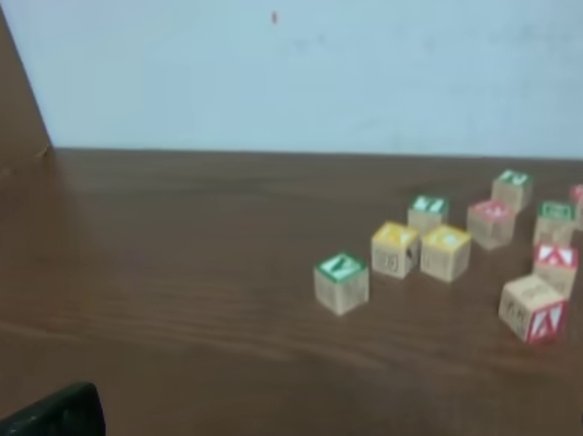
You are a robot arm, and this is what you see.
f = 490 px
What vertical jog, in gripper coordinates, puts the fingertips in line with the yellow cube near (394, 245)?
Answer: Down by 10.3 cm.
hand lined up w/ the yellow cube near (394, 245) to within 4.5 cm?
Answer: No.
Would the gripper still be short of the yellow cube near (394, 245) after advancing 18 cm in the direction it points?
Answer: Yes.
